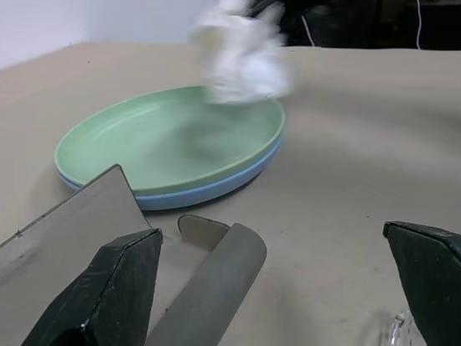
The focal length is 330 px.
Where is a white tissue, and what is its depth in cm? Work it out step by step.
Location: (243, 64)
Opposite edges: (200, 55), (281, 44)
Apparent size = √((281 − 200)² + (55 − 44)²) = 82 px
Actual size ≈ 6.2 cm
Distance from the camera = focal length × actual size ÷ apparent size = 330 × 6.2 ÷ 82 = 25.0 cm
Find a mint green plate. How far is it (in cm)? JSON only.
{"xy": [174, 142], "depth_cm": 31.7}
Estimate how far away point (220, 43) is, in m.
0.224
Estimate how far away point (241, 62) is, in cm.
22.7
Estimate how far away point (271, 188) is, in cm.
25.1
